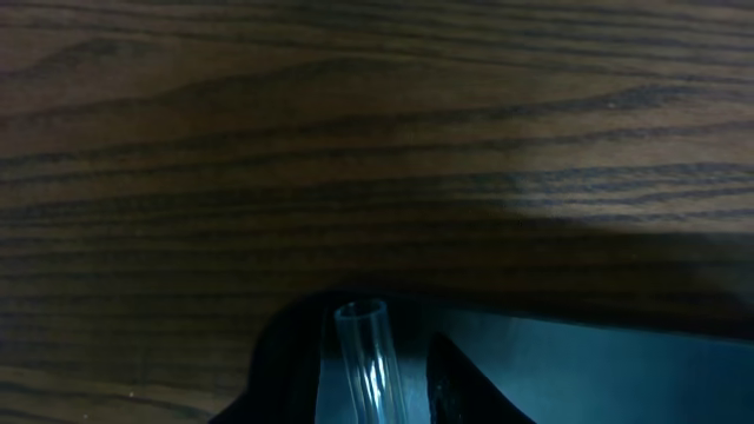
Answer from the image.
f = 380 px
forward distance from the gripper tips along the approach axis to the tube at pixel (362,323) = 2.5 cm.
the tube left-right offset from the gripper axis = Left 0.4 cm.
